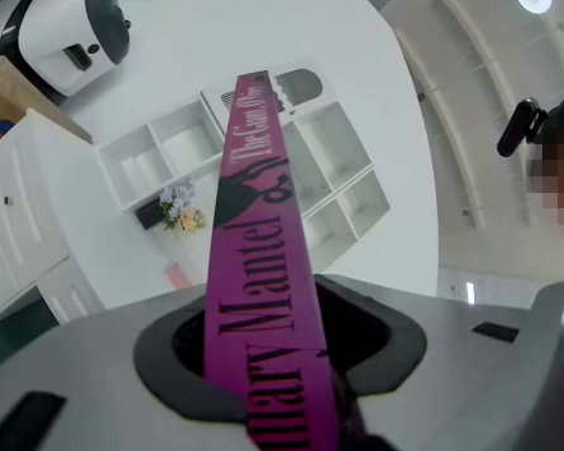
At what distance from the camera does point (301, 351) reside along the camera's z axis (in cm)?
5.7

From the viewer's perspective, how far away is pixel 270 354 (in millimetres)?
57

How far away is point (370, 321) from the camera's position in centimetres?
7.1

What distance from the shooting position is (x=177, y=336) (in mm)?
60
